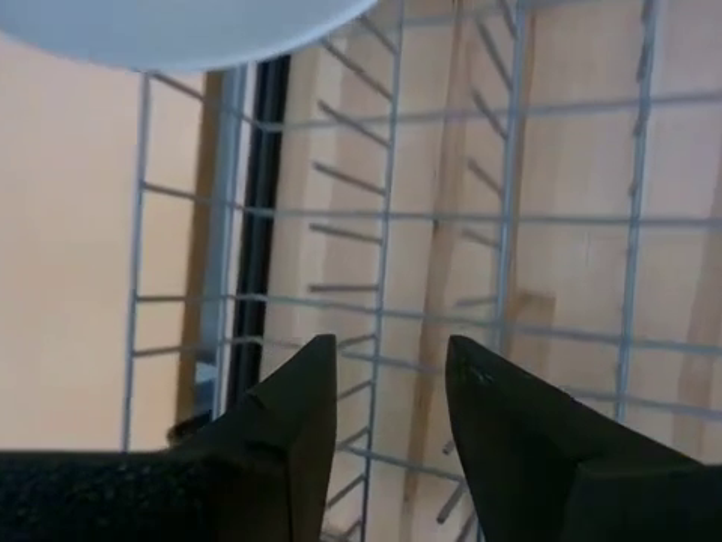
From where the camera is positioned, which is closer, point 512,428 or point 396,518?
point 512,428

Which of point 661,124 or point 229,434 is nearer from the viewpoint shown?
point 229,434

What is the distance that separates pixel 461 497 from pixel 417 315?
13.0cm

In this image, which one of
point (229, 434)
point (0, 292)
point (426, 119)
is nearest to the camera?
point (229, 434)

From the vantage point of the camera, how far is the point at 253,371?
16.32 inches

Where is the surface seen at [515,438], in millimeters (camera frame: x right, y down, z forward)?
(22, 24, 71)

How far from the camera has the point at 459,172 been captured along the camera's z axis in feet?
1.136

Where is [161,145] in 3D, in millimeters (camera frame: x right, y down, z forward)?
(-192, -121, 459)

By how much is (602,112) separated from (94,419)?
1.736 feet

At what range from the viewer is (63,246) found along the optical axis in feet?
1.696

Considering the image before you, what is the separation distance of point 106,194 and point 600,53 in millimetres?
454

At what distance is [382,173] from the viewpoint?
0.369 m

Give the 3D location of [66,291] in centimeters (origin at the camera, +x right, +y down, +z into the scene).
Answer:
(-32.2, 2.2, 51.3)

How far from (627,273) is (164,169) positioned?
1.294 feet

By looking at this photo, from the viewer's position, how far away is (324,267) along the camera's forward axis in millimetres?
389

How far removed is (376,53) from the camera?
37.2cm

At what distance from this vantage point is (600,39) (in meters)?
0.311

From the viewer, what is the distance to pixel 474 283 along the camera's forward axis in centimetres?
34.2

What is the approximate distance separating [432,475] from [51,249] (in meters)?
0.468

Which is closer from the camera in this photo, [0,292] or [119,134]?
[119,134]

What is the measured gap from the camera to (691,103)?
293 millimetres

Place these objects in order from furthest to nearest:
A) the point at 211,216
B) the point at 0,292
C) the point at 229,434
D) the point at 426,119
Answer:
the point at 0,292 → the point at 211,216 → the point at 426,119 → the point at 229,434

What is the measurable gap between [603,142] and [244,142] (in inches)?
10.57
